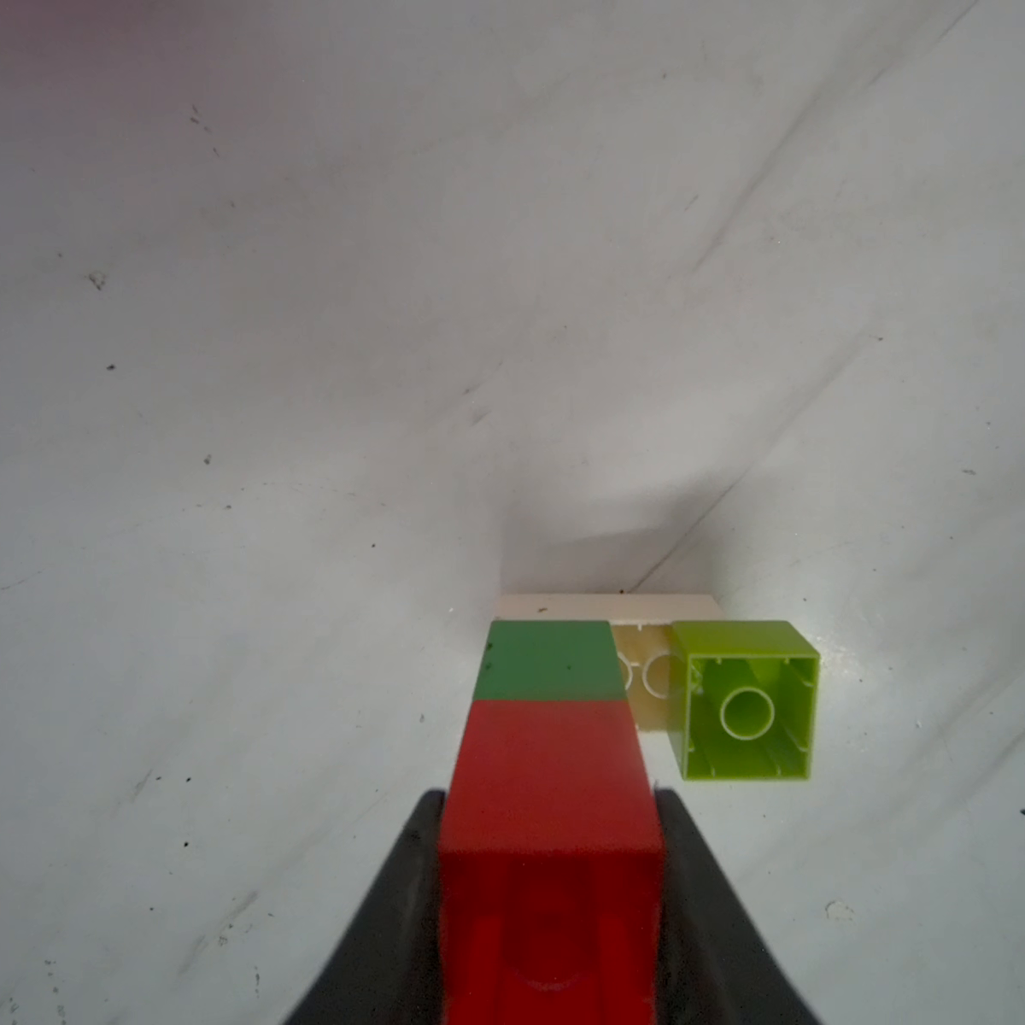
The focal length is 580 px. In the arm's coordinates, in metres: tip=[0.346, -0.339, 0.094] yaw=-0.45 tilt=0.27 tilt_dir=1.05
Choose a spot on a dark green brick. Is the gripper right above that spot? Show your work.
Dark green brick: pixel (541, 659)
Where the gripper would land: (554, 825)
Error right in the picture ~ -0.002 m
Error up in the picture ~ 0.010 m
Picture right, in the arm's axes = (cos(yaw), sin(yaw)) = (cos(-0.45), sin(-0.45)) = (0.900, -0.435)
Picture up, in the arm's axes = (-sin(yaw), cos(yaw)) = (0.435, 0.900)
Move = error right * picture right + error up * picture up = -0.002 * (0.900, -0.435) + 0.010 * (0.435, 0.900) = (0.003, 0.010) m
New position = tip + move = (0.346, -0.339) + (0.003, 0.010) = (0.349, -0.329) m
Length of the move = sqrt(0.003**2 + 0.010**2) = 0.010 m
Lined up (within 0.02 m)? 0.010 < 0.02, so yes
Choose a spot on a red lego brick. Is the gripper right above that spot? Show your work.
Red lego brick: pixel (553, 838)
Where the gripper would land: (554, 825)
Error right in the picture ~ 0.000 m
Error up in the picture ~ 0.010 m, after correcting for the viewing angle (in raw pixels, the point is below the landing spot)
Picture right, in the arm's axes = (cos(yaw), sin(yaw)) = (cos(-0.45), sin(-0.45)) = (0.900, -0.435)
Picture up, in the arm's axes = (-sin(yaw), cos(yaw)) = (0.435, 0.900)
Move = error right * picture right + error up * picture up = 0.000 * (0.900, -0.435) + 0.010 * (0.435, 0.900) = (0.004, 0.009) m
New position = tip + move = (0.346, -0.339) + (0.004, 0.009) = (0.350, -0.330) m
Length of the move = sqrt(0.004**2 + 0.009**2) = 0.010 m
Lined up (within 0.02 m)? 0.010 < 0.02, so yes
